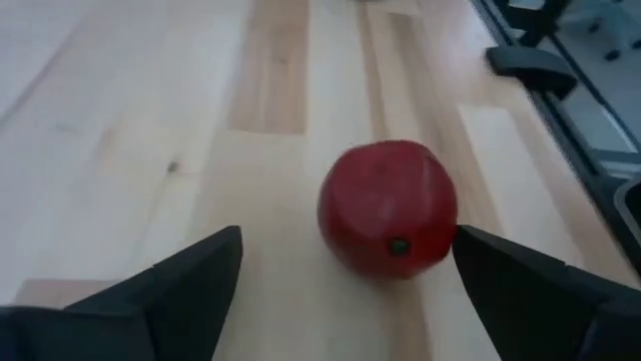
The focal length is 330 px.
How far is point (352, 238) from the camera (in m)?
0.098
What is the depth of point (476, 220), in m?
0.145
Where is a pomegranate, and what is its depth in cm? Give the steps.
Location: (389, 210)
Opposite edges: (317, 210), (457, 210)
Apparent size = 457 - 317 = 140 px
Real size: about 4.4 cm
Depth = focal length * real size / apparent size = 330 * 4.4 / 140 = 10.4 cm
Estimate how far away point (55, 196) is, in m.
0.125
